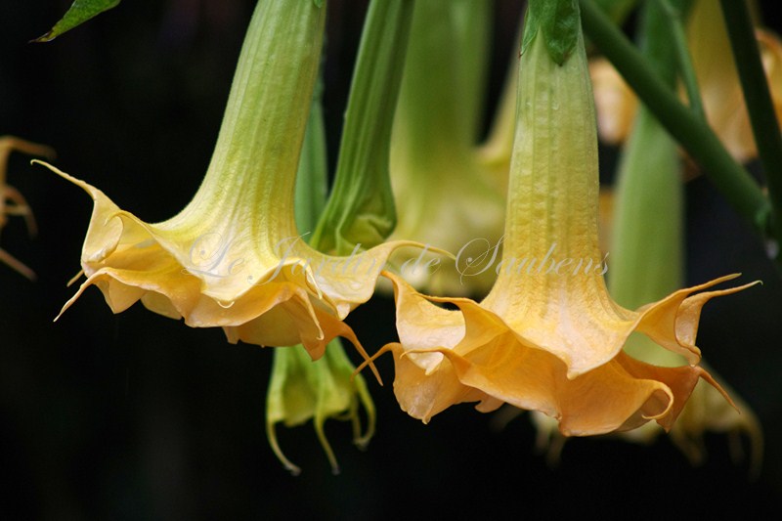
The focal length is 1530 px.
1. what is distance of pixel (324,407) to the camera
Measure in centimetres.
78.9 cm
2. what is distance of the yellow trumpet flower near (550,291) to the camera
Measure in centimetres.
67.4 cm
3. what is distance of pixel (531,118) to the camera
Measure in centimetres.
69.2 cm
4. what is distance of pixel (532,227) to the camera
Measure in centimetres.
67.9 cm
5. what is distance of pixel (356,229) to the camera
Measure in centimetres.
76.4 cm
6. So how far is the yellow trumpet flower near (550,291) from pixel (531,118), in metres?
0.080 m
